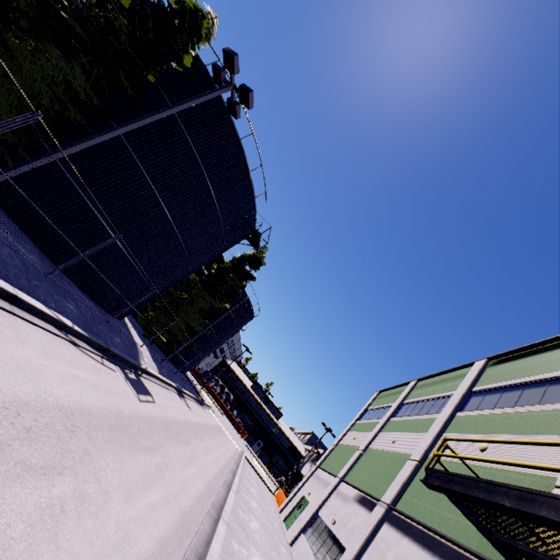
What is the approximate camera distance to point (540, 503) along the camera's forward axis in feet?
13.7

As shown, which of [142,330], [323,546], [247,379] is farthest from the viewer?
[247,379]

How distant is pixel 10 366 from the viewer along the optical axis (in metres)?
5.19

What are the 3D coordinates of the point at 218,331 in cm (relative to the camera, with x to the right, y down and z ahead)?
(-803, 667, 3647)

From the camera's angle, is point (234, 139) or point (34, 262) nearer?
point (34, 262)

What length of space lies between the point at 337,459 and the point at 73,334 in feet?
77.3

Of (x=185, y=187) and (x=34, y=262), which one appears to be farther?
(x=185, y=187)

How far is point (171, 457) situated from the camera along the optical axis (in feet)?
32.1

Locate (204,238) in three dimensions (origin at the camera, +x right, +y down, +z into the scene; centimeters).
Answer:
(-524, -288, 1938)

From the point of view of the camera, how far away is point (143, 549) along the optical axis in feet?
16.3

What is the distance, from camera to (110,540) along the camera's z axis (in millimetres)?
4398

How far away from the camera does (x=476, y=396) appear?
1490 centimetres

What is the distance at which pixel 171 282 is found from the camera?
19.6 metres

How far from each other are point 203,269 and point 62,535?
95.7 feet

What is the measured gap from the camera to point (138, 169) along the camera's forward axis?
14656 mm

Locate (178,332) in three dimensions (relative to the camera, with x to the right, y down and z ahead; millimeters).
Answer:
(-10309, 5311, 28562)

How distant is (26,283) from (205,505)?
935 cm

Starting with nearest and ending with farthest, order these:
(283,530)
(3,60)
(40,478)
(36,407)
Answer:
(40,478) → (36,407) → (3,60) → (283,530)

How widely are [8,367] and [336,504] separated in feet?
64.4

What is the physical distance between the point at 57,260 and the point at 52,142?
5.44m

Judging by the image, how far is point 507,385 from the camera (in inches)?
524

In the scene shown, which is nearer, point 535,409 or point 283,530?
point 535,409

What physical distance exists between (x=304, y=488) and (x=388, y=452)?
39.3ft
